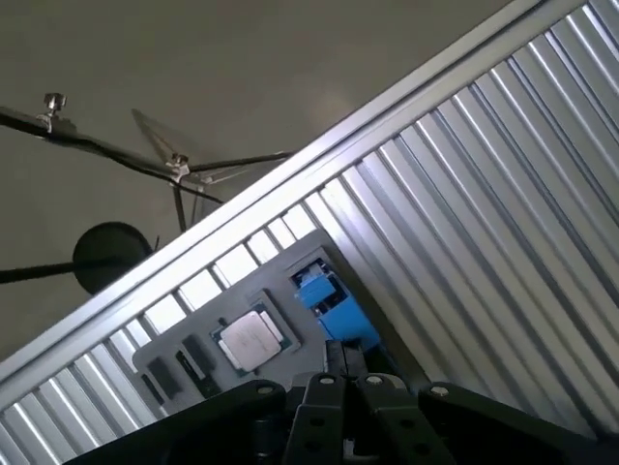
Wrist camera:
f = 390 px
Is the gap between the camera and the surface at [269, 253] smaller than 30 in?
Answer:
Yep
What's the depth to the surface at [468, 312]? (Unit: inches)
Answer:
13.3
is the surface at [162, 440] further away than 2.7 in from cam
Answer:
Yep
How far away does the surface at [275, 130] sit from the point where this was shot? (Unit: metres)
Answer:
1.120
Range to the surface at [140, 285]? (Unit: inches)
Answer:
13.4
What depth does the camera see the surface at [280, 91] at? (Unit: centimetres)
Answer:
112.2
